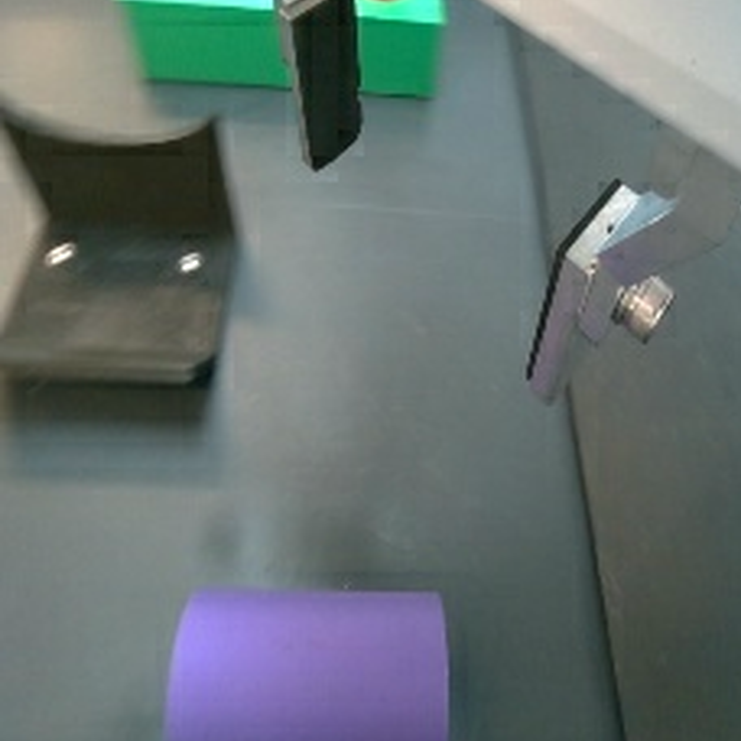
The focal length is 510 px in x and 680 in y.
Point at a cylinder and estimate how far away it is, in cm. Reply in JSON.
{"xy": [310, 671], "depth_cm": 18.2}
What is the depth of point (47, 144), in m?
0.278
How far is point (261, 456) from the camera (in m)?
0.267
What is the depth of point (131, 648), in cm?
22.4
